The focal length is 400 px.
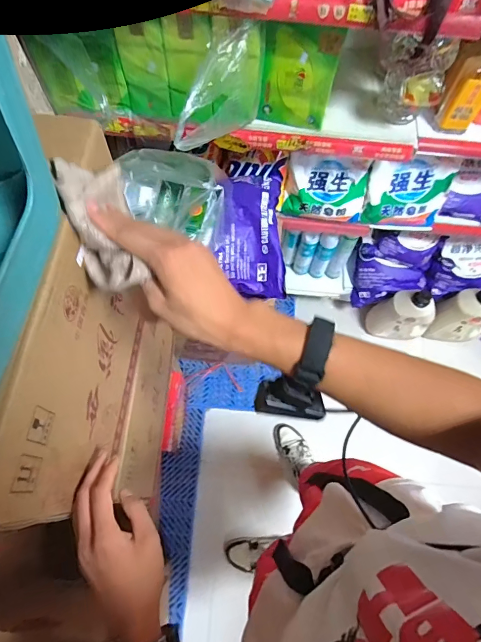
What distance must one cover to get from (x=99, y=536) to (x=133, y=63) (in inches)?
34.75

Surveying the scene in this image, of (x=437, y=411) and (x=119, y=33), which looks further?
(x=119, y=33)

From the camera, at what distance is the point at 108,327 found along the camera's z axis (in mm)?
482

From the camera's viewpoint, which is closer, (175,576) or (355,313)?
(175,576)

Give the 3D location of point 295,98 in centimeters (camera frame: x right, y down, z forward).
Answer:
(12.5, -50.5, 89.8)

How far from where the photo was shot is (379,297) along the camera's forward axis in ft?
5.152

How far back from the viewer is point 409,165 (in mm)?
1134

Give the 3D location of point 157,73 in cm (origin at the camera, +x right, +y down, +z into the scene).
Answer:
(-17.7, -52.8, 84.3)

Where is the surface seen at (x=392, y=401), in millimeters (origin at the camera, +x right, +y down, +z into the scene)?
(137, 73, 356)

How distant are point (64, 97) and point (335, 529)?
103.1 cm

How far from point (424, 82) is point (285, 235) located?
711 millimetres

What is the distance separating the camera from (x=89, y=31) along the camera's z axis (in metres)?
0.744

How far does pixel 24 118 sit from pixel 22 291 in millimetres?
116

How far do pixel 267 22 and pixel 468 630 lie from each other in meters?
0.913

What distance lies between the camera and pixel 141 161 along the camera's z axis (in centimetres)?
84.3

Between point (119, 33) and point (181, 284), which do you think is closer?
point (181, 284)

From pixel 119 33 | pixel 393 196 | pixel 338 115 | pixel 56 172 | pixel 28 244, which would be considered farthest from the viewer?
pixel 393 196

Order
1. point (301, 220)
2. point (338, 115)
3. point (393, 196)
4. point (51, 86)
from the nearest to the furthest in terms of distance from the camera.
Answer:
1. point (51, 86)
2. point (338, 115)
3. point (393, 196)
4. point (301, 220)

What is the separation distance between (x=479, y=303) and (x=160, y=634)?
147.4 cm

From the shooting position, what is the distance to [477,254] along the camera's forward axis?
4.993 ft

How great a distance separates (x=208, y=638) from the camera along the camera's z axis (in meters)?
1.302

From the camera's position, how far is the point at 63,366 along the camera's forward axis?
368 mm

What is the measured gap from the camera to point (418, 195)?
1181 millimetres
